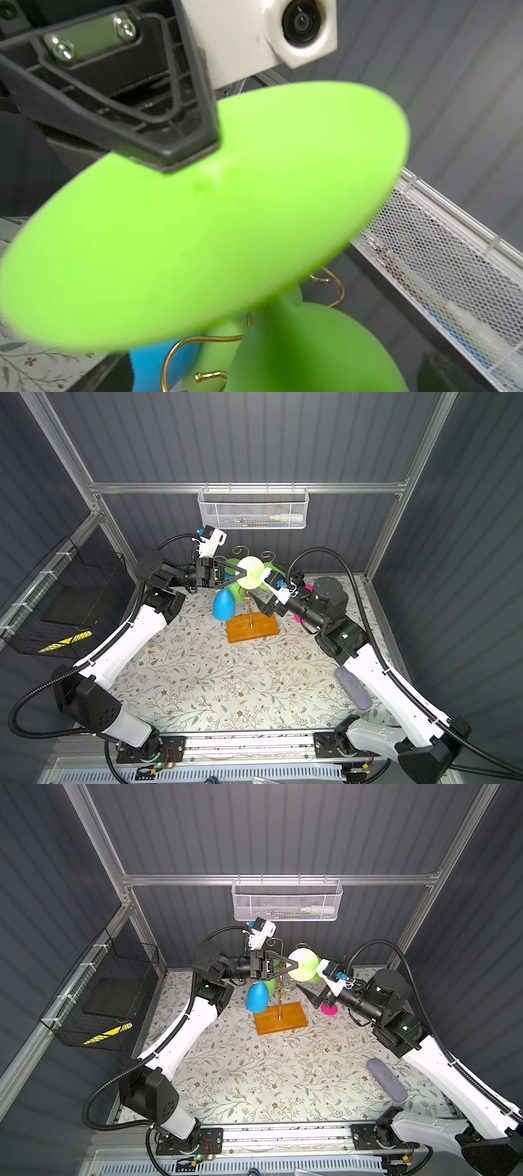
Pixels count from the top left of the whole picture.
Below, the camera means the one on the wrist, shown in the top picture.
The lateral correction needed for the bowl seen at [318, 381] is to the right.
